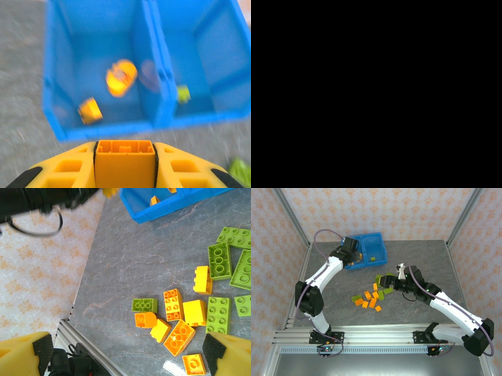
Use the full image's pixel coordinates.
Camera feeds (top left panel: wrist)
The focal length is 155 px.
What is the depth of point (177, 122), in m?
0.24
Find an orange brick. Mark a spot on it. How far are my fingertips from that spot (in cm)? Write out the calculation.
Where the fingertips would meet: at (125, 151), depth ≈ 9.4 cm
Orange brick: at (125, 162), depth ≈ 7.3 cm
Ahead = object depth - fingertip depth = 7.3 - 9.4 = -2.1 cm
Right of the fingertips ≈ 0.0 cm
Down from the fingertips ≈ -0.2 cm
Distance = sqrt(ahead^2 + right^2 + down^2) = sqrt((-2.1)^2 + 0.0^2 + (-0.2)^2) = 2.1 cm
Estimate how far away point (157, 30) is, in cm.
22.2
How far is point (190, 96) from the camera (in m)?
0.32
